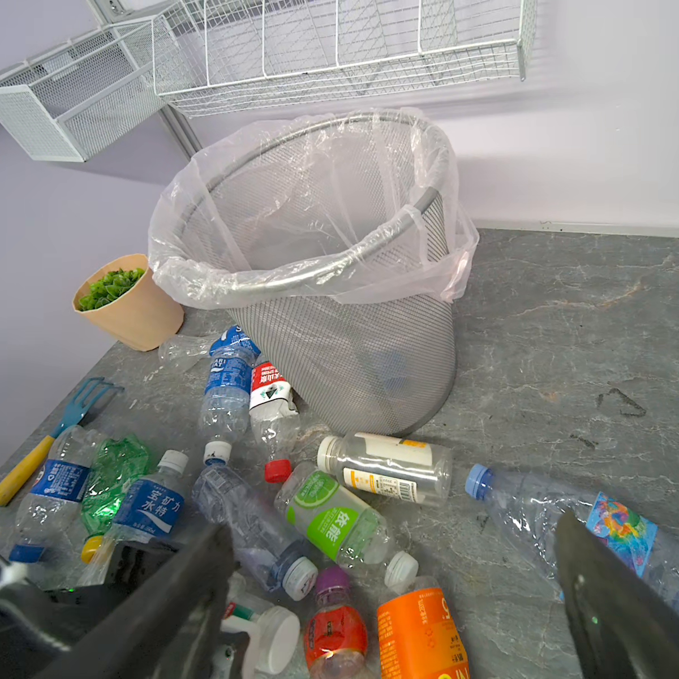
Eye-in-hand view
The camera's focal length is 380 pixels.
Query: In the approach direction, what's the distance between the fingertips and the bin near x=361, y=352?
A) 24.1 cm B) 11.7 cm
Result: A
Query: In the approach direction, what's the distance between the fingertips and the crushed blue-capped bottle near x=520, y=506?
A) 30.4 cm B) 18.5 cm
Result: B
Query: Measure the sideways offset of the crushed blue-capped bottle near x=520, y=506 from the jaws.
A) left by 12.2 cm B) right by 12.2 cm
Result: B
Query: Which way is the bin near x=361, y=352, left or right of the gripper jaws?
A) right B) left
Result: B
